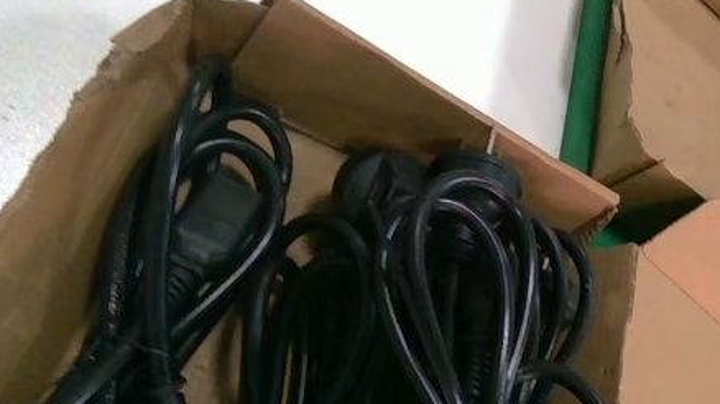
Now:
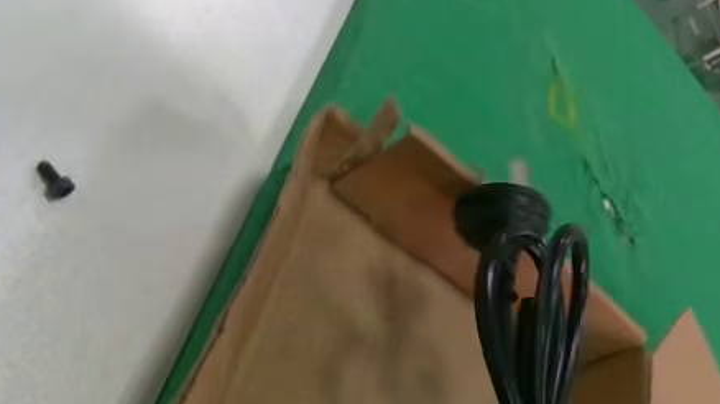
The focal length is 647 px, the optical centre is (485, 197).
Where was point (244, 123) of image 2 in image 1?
out of view
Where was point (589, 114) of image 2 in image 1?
out of view
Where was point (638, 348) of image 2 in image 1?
out of view
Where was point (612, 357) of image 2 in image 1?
out of view
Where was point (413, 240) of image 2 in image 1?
out of view
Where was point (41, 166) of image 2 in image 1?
out of view
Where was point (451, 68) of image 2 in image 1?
out of view
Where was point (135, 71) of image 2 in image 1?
out of view
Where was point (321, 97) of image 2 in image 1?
out of view
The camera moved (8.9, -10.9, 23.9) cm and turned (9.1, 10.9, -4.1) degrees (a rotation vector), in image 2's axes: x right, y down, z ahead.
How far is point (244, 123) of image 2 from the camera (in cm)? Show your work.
In image 1: out of view, so can't triangulate
Depth by eye: about 26.5 cm
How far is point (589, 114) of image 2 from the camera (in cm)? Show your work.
In image 1: out of view, so can't triangulate
Depth by eye: about 51.6 cm
